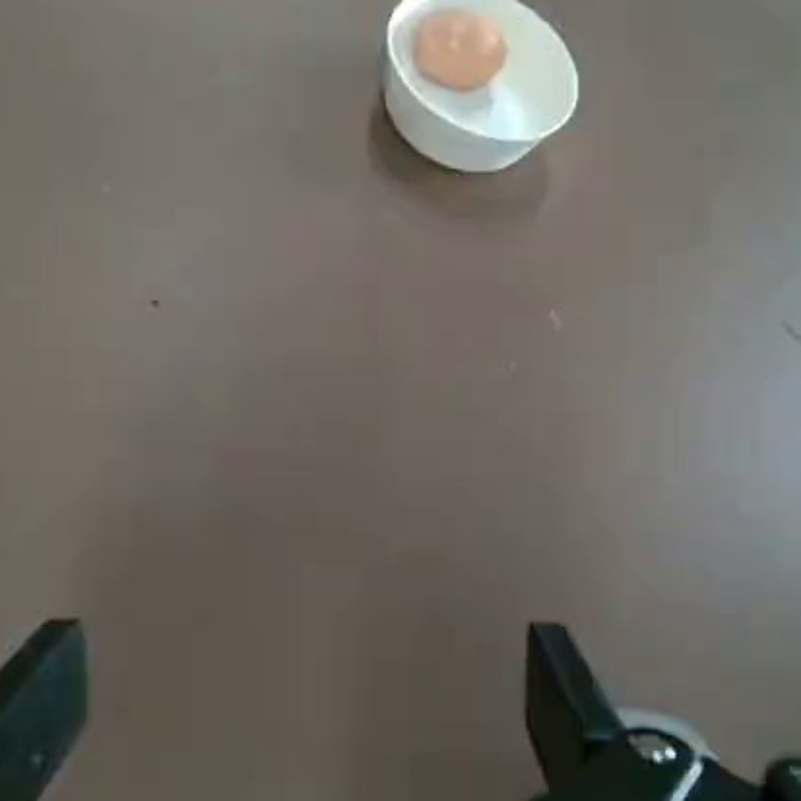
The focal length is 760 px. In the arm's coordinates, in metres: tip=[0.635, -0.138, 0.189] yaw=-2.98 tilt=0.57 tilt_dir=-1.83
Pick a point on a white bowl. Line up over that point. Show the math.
White bowl: at (466, 144)
Where the gripper would land: (231, 664)
Offset right in the image ~ 0.114 m
Offset up in the image ~ 0.277 m
Image right, in the arm's axes = (cos(yaw), sin(yaw)) = (cos(-2.98), sin(-2.98)) = (-0.987, -0.161)
Image up, in the arm's axes = (-sin(yaw), cos(yaw)) = (0.161, -0.987)
Move = offset right * image right + offset up * image up = 0.114 * (-0.987, -0.161) + 0.277 * (0.161, -0.987) = (-0.068, -0.292) m
Goal = tip + move = (0.635, -0.138) + (-0.068, -0.292) = (0.567, -0.430) m
Length of the move = sqrt((-0.068)**2 + (-0.292)**2) = 0.300 m
Lined up to begin with (within 0.02 m)? 0.300 >= 0.02, so no
